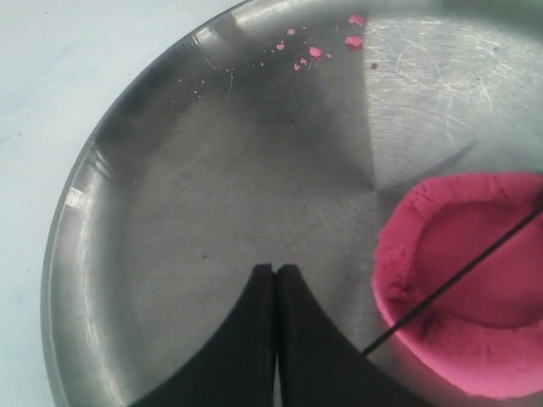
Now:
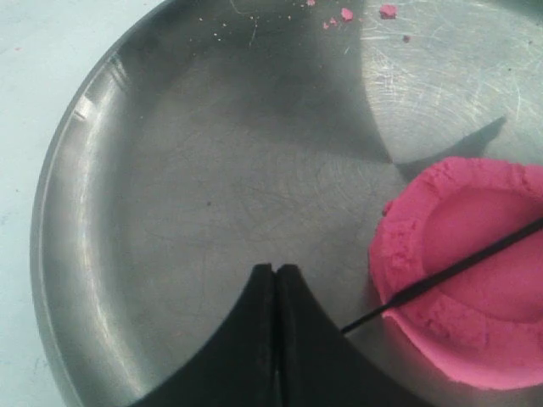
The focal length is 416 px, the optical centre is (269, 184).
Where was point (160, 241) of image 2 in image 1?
[162, 300]
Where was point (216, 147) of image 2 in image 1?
[206, 200]
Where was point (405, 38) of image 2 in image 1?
[373, 65]
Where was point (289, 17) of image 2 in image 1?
[262, 64]
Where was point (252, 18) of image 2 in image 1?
[228, 70]
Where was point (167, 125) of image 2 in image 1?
[159, 186]
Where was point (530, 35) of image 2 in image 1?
[494, 41]
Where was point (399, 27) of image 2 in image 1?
[366, 56]
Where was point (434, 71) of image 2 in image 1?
[405, 93]
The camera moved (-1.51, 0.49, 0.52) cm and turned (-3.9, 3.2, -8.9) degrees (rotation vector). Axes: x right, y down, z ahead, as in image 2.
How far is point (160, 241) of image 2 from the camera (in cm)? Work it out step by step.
In image 1: (162, 300)
Lens distortion: small
Corrected for the turn = (162, 300) rotated by (3.9, -3.2, 8.9) degrees = (124, 252)
Parallax in x = 124 - 160 = -36 px
Pixels from centre = 124 - 269 = -145 px
Depth = (focal length * move right - pixels from centre * move ahead) / parallax = (416 * (-1.51) - (-145) * 0.52) / (-36) = (-628.16 - (-75.4)) / (-36) = -552.76 / (-36) = 15.4 cm
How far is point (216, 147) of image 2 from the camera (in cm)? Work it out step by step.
In image 1: (206, 200)
Lens distortion: small
Corrected for the turn = (206, 200) rotated by (3.9, -3.2, 8.9) degrees = (183, 160)
Parallax in x = 183 - 216 = -33 px
Pixels from centre = 183 - 269 = -86 px
Depth = (focal length * move right - pixels from centre * move ahead) / parallax = (416 * (-1.51) - (-86) * 0.52) / (-33) = (-628.16 - (-44.72)) / (-33) = -583.44 / (-33) = 17.7 cm
